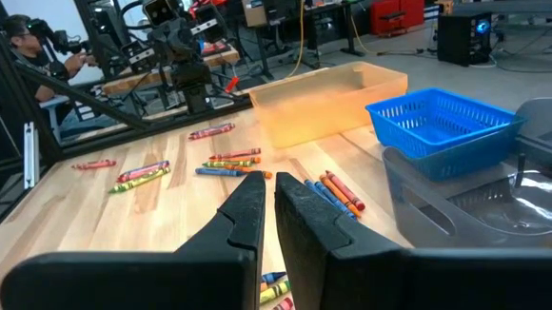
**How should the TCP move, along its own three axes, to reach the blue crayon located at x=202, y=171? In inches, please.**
left 3.3 / down 6.9 / forward 14.1

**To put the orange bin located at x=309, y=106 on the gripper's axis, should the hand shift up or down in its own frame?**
down

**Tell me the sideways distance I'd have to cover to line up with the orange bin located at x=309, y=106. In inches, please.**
right 3.5

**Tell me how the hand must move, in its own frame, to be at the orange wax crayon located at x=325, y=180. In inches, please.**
right 3.5 / down 5.4 / forward 10.2

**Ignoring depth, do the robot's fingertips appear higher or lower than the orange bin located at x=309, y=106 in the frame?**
lower

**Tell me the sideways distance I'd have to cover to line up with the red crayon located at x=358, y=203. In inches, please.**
right 4.4

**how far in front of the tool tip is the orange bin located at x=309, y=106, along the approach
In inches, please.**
15.1

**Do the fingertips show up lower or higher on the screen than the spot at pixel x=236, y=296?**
higher

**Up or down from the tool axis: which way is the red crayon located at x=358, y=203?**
down

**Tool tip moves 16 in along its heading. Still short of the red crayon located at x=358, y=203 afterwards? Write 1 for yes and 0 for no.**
0

